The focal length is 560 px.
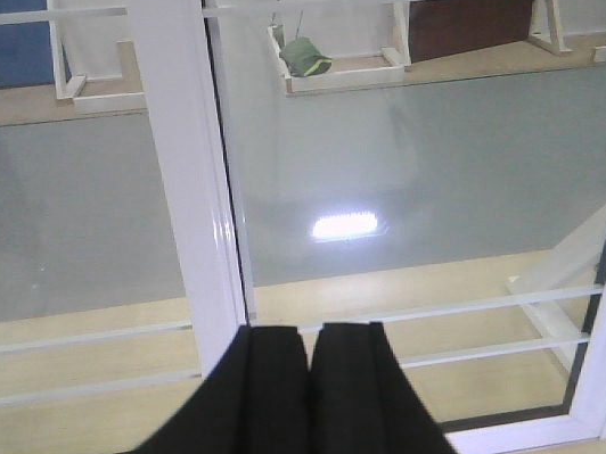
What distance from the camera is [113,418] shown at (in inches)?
37.29

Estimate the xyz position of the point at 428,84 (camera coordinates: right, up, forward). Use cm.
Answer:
(15.2, 17.2, 67.5)

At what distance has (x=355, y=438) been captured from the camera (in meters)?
0.082

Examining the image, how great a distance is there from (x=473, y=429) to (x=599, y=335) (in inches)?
10.85

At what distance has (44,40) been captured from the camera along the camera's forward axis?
1.942 feet

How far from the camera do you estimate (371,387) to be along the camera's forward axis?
9.3 centimetres

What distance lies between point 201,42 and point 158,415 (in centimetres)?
64.6

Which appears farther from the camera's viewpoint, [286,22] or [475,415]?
[475,415]

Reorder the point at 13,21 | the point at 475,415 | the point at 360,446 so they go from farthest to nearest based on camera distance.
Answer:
the point at 475,415
the point at 13,21
the point at 360,446

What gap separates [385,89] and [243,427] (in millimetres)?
629

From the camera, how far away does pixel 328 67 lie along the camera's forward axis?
648 mm

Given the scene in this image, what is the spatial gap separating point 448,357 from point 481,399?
0.477 feet

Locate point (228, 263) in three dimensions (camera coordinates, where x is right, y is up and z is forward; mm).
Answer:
(-100, -49, 757)

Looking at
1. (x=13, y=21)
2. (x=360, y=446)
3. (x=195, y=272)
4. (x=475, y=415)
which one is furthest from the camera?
(x=475, y=415)

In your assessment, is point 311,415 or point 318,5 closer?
point 311,415

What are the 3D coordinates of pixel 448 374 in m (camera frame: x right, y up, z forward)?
(0.249, -0.254, 0.966)

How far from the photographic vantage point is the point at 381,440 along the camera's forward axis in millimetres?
81

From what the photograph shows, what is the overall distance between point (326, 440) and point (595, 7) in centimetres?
73.1

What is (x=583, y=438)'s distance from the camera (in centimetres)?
105.7

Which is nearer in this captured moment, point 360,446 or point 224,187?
point 360,446

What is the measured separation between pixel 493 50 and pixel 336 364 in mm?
648

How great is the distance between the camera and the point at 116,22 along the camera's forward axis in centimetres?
58.7

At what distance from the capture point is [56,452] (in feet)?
3.192
